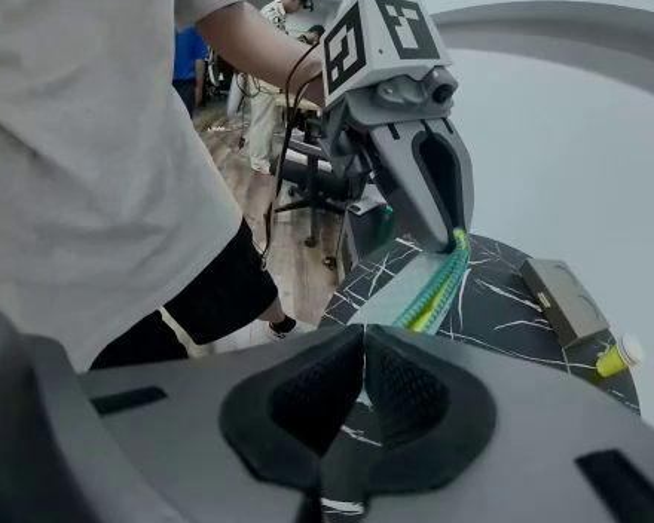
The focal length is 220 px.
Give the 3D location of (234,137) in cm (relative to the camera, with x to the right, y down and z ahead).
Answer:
(-134.1, -164.5, 275.7)

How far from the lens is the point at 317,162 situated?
1138 millimetres

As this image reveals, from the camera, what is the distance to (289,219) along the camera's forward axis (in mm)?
1691

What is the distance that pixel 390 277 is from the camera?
444 millimetres

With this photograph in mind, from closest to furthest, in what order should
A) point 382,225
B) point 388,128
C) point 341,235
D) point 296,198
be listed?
1. point 388,128
2. point 382,225
3. point 341,235
4. point 296,198

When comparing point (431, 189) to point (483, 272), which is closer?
point (431, 189)

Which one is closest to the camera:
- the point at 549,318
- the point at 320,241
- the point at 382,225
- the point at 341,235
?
the point at 549,318

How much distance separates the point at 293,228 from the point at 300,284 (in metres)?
0.50

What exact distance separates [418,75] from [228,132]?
3569 mm

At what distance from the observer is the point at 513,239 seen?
664 millimetres

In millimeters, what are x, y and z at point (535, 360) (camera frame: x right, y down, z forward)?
(392, 217, 322)

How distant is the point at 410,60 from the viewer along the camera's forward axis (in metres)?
0.10

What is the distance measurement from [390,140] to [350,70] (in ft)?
0.18

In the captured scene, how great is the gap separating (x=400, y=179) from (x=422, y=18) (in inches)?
5.14

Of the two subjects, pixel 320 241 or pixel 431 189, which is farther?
pixel 320 241

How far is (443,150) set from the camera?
150 millimetres

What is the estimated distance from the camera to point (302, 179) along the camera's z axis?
53.63 inches

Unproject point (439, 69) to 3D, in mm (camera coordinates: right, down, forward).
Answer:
(78, -138, 112)

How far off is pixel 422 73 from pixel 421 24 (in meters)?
0.04

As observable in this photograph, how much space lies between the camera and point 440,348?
0.08 metres

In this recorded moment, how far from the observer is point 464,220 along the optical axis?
144 millimetres

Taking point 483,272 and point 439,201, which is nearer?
point 439,201

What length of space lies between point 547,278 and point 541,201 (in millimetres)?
321
